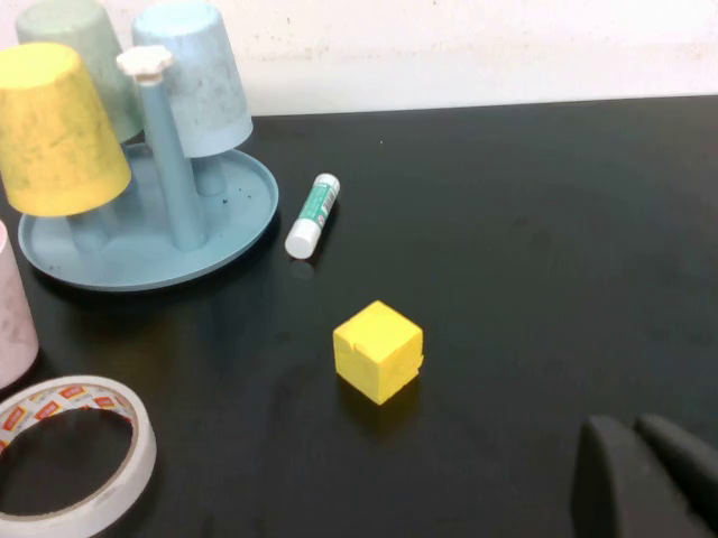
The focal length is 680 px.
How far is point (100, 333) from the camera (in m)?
0.44
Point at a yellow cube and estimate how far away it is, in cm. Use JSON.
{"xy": [377, 344], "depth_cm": 37.7}
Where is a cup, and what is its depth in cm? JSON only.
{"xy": [18, 339], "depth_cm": 41.1}
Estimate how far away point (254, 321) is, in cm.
44.7
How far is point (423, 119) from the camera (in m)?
0.65
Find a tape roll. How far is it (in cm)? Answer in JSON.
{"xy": [48, 398], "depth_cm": 39.1}
